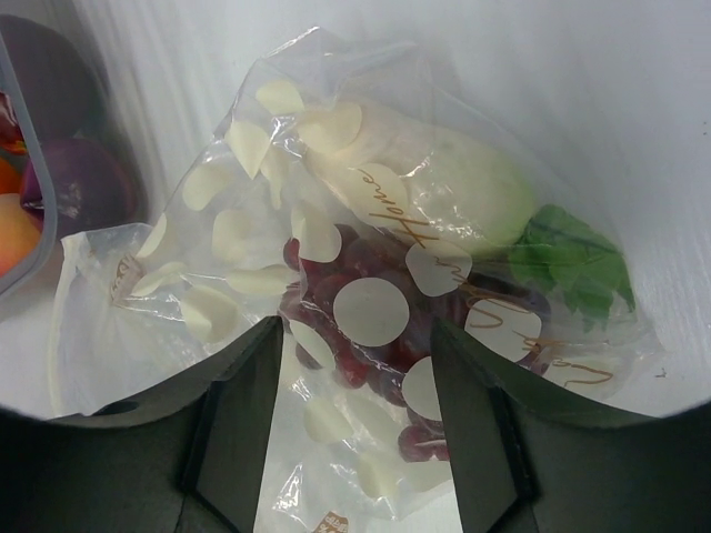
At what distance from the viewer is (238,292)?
7.41 inches

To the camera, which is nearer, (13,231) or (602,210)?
(602,210)

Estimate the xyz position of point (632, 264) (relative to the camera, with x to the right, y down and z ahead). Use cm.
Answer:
(12.3, -0.3, 19.5)

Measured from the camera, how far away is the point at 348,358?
0.577 feet

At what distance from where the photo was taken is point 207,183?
21.9 centimetres

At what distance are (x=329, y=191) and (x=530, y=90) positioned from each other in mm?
108

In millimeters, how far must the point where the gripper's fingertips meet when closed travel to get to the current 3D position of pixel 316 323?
33

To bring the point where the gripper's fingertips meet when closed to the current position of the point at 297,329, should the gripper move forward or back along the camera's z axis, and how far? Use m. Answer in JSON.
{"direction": "forward", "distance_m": 0.032}

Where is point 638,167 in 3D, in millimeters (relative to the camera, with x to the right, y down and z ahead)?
(123, -46, 190)

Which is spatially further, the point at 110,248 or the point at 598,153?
the point at 110,248

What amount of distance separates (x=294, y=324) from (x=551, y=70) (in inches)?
6.54

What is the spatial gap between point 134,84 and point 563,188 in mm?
306

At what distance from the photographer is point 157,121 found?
31.5 centimetres

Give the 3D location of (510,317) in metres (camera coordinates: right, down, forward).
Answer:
(0.059, 0.018, 0.171)

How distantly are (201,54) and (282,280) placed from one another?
0.20 m

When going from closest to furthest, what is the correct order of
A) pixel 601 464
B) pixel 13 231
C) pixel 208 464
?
pixel 601 464 → pixel 208 464 → pixel 13 231

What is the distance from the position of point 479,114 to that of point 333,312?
126 millimetres

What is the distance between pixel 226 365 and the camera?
0.324ft

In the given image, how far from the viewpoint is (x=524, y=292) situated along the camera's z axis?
0.578 feet

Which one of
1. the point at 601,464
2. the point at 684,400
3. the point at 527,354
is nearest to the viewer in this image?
the point at 601,464

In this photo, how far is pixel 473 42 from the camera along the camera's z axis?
21.5 cm

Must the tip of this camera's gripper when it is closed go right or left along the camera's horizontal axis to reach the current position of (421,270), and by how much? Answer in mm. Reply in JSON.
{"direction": "right", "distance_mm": 27}

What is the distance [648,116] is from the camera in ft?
0.61

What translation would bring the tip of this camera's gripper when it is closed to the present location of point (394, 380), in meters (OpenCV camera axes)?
(0.016, 0.024, 0.022)

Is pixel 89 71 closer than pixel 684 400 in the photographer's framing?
No

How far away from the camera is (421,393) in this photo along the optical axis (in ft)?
0.55

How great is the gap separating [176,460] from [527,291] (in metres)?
0.15
